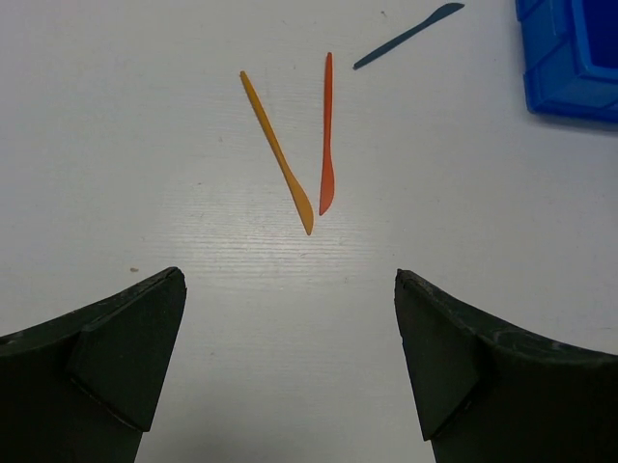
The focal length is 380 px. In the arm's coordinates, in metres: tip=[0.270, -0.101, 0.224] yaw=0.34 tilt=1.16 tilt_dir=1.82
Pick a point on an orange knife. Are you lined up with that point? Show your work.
Orange knife: at (277, 154)
Spot straight below the gripper: (250, 312)
Offset right in the image ≈ 0.021 m
Offset up in the image ≈ 0.158 m
Image right, in the arm's axes = (cos(yaw), sin(yaw)) = (cos(0.34), sin(0.34)) = (0.943, 0.333)
Image up, in the arm's axes = (-sin(yaw), cos(yaw)) = (-0.333, 0.943)
Move = offset right × image right + offset up × image up = 0.021 × (0.943, 0.333) + 0.158 × (-0.333, 0.943) = (-0.033, 0.156) m
Target = tip + move = (0.270, -0.101) + (-0.033, 0.156) = (0.237, 0.055) m
Length of the move = √((-0.033)² + 0.156²) = 0.159 m
Lined up (within 0.02 m)? 0.159 ≥ 0.02, so no
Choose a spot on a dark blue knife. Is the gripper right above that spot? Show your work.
Dark blue knife: at (408, 36)
Spot straight below the gripper: (250, 312)
Offset right in the image ≈ 0.175 m
Offset up in the image ≈ 0.330 m
Image right, in the arm's axes = (cos(yaw), sin(yaw)) = (cos(0.34), sin(0.34)) = (0.943, 0.333)
Image up, in the arm's axes = (-sin(yaw), cos(yaw)) = (-0.333, 0.943)
Move = offset right × image right + offset up × image up = 0.175 × (0.943, 0.333) + 0.330 × (-0.333, 0.943) = (0.055, 0.369) m
Target = tip + move = (0.270, -0.101) + (0.055, 0.369) = (0.325, 0.268) m
Length of the move = √(0.055² + 0.369²) = 0.373 m
Lined up (within 0.02 m)? 0.373 ≥ 0.02, so no
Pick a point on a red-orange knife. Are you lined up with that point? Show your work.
Red-orange knife: at (327, 135)
Spot straight below the gripper: (250, 312)
Offset right in the image ≈ 0.075 m
Offset up in the image ≈ 0.187 m
Image right, in the arm's axes = (cos(yaw), sin(yaw)) = (cos(0.34), sin(0.34)) = (0.943, 0.333)
Image up, in the arm's axes = (-sin(yaw), cos(yaw)) = (-0.333, 0.943)
Move = offset right × image right + offset up × image up = 0.075 × (0.943, 0.333) + 0.187 × (-0.333, 0.943) = (0.008, 0.201) m
Target = tip + move = (0.270, -0.101) + (0.008, 0.201) = (0.278, 0.100) m
Length of the move = √(0.008² + 0.201²) = 0.201 m
Lined up (within 0.02 m)? 0.201 ≥ 0.02, so no
